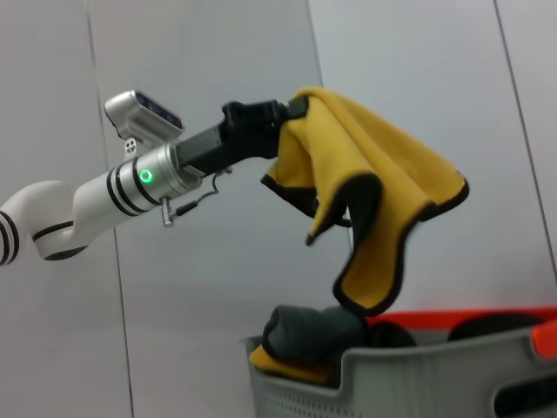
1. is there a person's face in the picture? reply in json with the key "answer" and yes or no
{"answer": "no"}
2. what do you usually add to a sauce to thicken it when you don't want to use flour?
cornstarch mixed with cold water
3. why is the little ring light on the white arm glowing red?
it's glowing green, not red
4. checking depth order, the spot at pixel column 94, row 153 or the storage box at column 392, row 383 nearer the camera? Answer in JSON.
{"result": "storage box at column 392, row 383"}
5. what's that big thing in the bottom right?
a grey plastic basket
